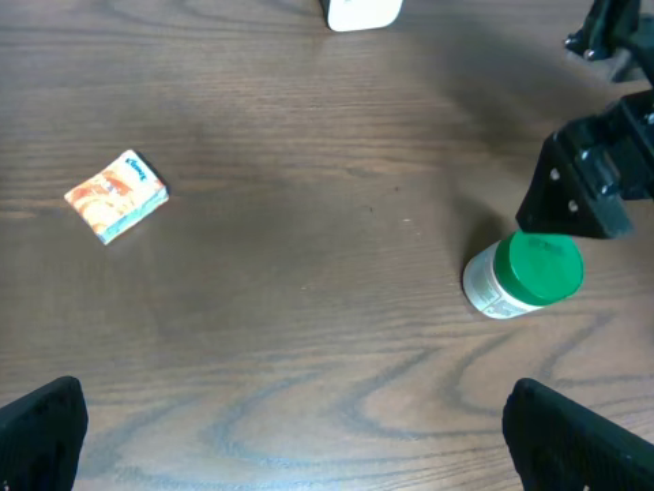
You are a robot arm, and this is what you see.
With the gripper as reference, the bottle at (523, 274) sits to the right.
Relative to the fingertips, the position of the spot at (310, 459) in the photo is lower.
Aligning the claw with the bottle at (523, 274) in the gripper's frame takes 18.5 cm to the right and 10.3 cm down.
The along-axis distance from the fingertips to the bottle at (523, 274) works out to 23.5 cm.
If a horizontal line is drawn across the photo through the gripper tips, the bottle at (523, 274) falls above it.
